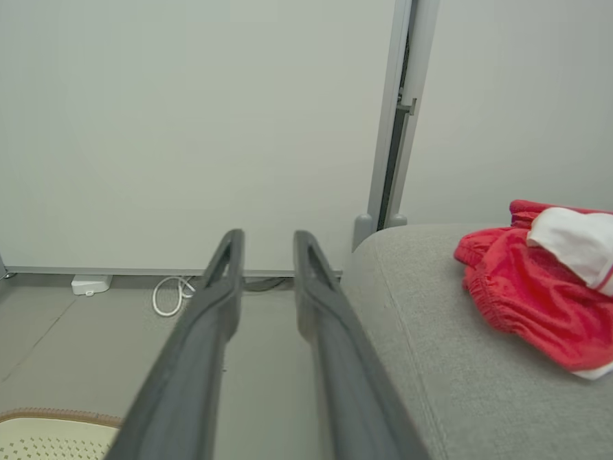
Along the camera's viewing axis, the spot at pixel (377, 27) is 62 centimeters out.
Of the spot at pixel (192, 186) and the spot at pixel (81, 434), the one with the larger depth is the spot at pixel (192, 186).
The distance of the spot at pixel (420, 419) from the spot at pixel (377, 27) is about 63 centimeters.
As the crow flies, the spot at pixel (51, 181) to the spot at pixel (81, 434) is 56 centimeters.
